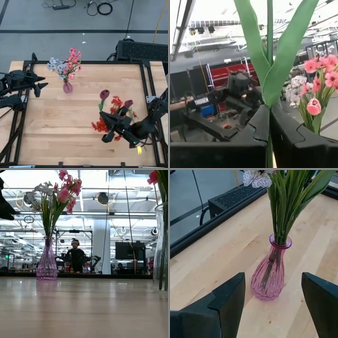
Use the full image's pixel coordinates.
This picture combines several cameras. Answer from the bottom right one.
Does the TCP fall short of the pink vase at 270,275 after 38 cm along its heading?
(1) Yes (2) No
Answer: (2)
